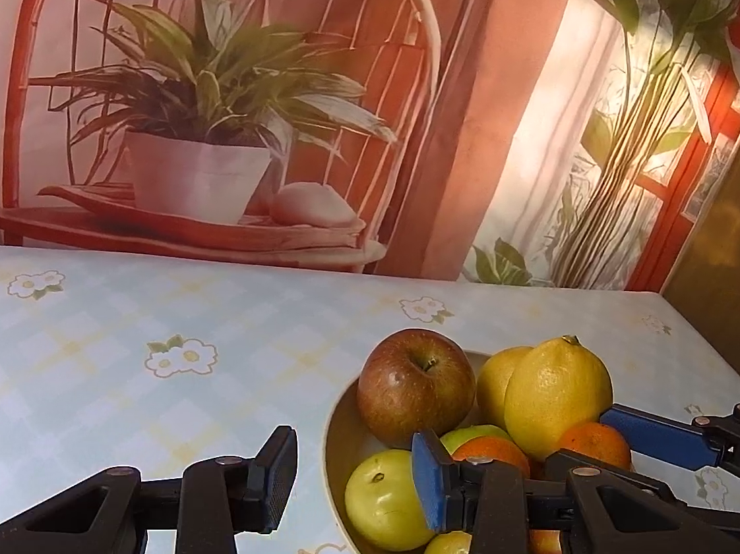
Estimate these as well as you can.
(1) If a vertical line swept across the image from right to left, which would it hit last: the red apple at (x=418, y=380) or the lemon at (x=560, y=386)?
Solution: the red apple
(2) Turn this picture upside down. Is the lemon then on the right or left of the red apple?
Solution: left
